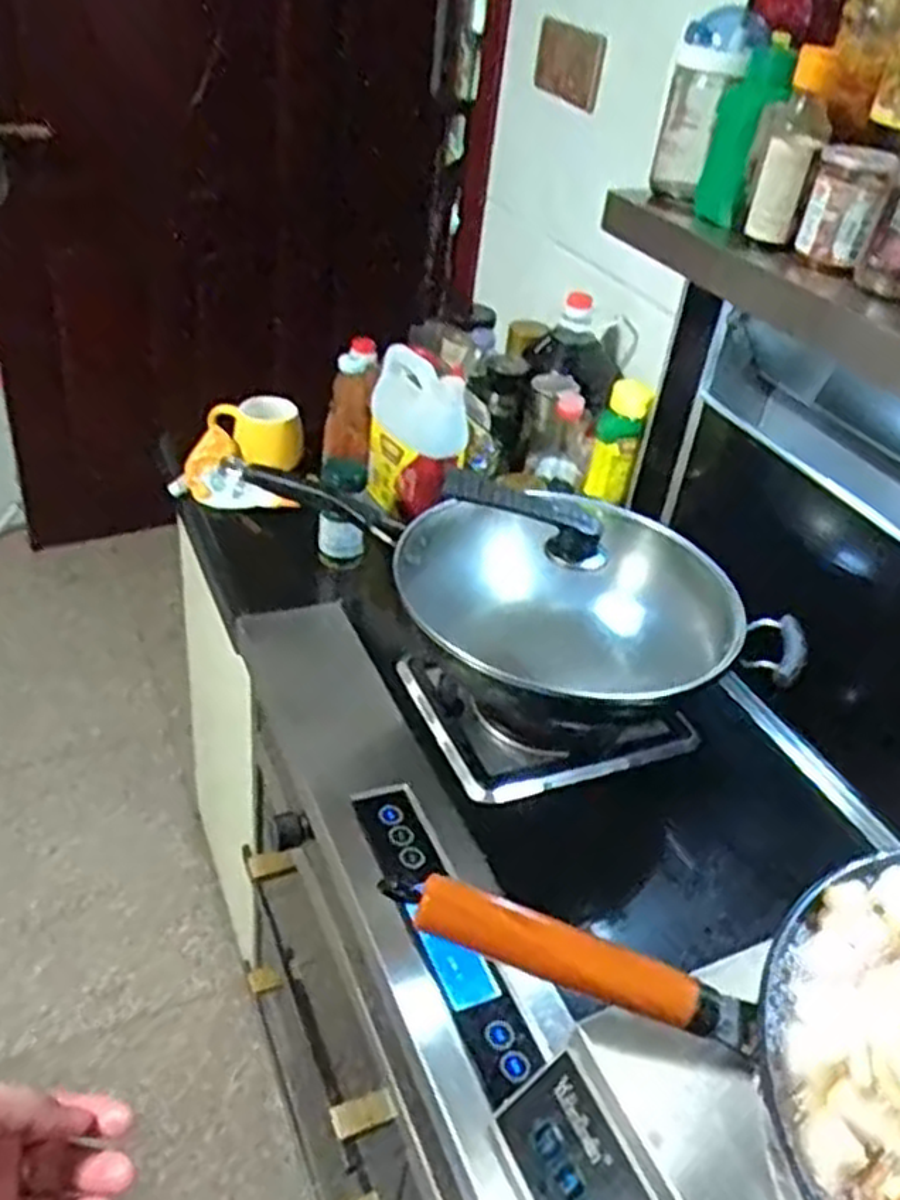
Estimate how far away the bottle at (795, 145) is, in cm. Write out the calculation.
Opposite edges: (827, 47), (753, 242)
Real size ≈ 16.6 cm
Apparent size = √((827 − 753)² + (242 − 47)²) = 209 px
Focal length ≈ 950 px
Distance from the camera = focal length × real size / apparent size = 950 × 16.6 / 209 = 75.5 cm
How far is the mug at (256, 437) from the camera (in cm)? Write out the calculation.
Opposite edges: (208, 424), (303, 424)
Real size ≈ 12.7 cm
Apparent size = 303 − 208 = 95 px
Distance from the camera = focal length × real size / apparent size = 950 × 12.7 / 95 = 127.0 cm
